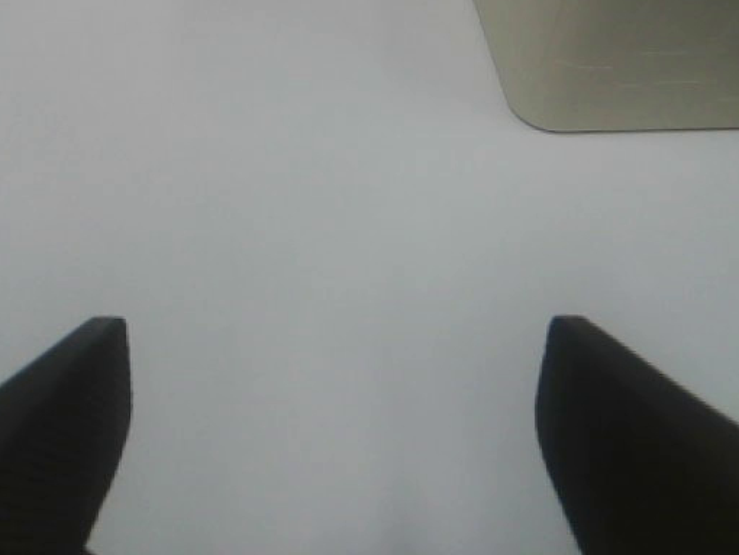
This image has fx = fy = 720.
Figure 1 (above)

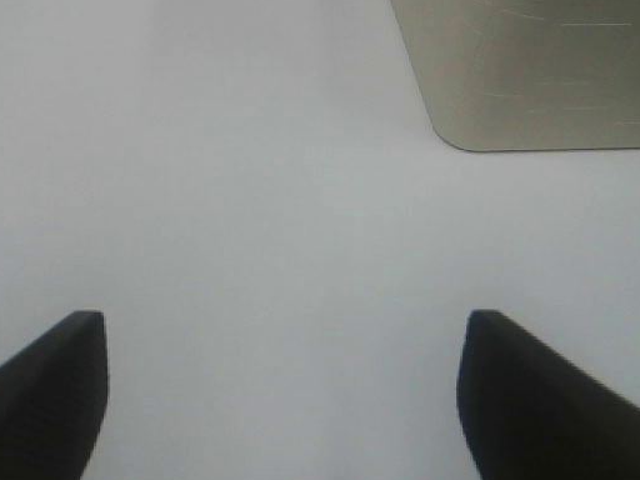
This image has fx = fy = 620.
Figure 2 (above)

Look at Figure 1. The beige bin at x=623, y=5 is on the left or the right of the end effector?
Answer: right
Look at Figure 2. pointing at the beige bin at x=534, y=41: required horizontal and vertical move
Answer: 16.2cm right; 2.1cm up
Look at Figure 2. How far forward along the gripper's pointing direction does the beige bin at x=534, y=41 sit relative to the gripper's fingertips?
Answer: 29.5cm
